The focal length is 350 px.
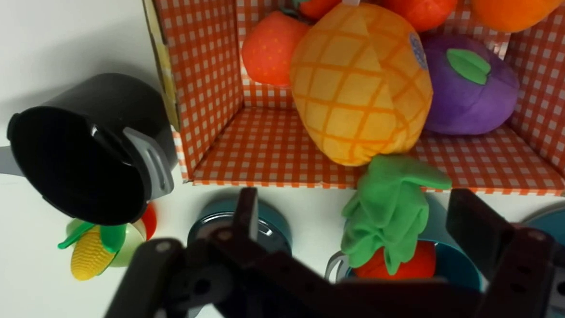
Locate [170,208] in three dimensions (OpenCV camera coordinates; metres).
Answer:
(-0.124, 0.055, 0.393)

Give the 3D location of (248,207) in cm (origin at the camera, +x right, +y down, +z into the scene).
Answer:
(-1.3, 1.9, 13.8)

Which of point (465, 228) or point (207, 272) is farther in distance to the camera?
point (465, 228)

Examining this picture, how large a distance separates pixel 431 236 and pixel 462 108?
10.7 centimetres

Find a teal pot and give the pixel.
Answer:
(462, 264)

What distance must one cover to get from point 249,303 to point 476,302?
5.8cm

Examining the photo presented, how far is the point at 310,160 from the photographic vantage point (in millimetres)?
258

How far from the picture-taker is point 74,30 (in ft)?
1.01

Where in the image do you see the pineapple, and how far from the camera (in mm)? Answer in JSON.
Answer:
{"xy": [358, 82], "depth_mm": 188}

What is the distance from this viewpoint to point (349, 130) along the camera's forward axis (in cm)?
19.6

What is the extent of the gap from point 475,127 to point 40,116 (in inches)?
12.74

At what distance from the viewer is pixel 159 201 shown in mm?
388

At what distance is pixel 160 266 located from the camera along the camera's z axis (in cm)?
10.0

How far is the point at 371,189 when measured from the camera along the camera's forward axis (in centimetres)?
21.0

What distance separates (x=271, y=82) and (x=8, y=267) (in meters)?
0.47

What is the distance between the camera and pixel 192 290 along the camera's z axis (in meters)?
0.11

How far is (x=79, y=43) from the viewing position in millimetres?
314

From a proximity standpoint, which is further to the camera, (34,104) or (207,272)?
(34,104)

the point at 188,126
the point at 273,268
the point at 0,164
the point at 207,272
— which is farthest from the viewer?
the point at 0,164
